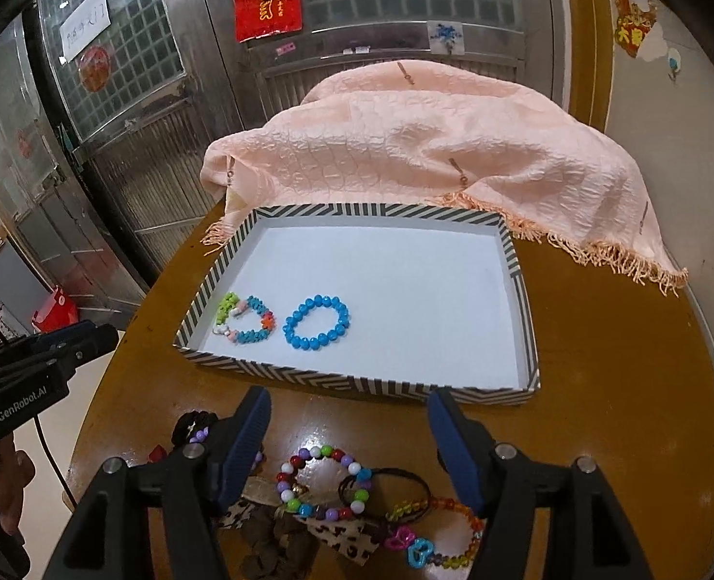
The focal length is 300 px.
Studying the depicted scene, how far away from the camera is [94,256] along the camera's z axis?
1.079m

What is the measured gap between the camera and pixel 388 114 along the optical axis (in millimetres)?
407

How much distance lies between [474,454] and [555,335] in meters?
0.241

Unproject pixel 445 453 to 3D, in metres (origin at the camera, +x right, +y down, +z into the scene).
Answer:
(0.030, 0.054, 0.085)

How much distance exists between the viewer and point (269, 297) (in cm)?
31.8

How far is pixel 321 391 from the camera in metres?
0.241

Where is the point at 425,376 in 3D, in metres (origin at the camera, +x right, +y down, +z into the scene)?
(0.058, 0.072, 0.238)

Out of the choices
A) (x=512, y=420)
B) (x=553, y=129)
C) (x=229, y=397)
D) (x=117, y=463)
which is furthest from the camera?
(x=553, y=129)

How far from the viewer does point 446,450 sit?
0.085 metres

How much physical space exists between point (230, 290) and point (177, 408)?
152mm

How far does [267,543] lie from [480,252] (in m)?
0.356

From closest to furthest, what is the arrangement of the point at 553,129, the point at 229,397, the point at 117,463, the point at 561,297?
1. the point at 117,463
2. the point at 229,397
3. the point at 561,297
4. the point at 553,129

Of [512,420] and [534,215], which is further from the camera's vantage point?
[534,215]

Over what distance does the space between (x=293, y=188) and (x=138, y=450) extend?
1.403 feet

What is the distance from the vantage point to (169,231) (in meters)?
1.014

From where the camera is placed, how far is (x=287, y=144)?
0.397 metres

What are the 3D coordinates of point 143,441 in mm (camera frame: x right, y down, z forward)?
(-220, 151, 216)

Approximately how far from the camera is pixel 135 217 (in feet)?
3.183

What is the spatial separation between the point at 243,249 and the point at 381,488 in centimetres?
31.5

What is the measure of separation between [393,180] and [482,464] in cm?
40.8

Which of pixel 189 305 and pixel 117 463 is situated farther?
pixel 189 305

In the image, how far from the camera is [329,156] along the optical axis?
401 millimetres

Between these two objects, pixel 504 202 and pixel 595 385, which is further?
pixel 504 202
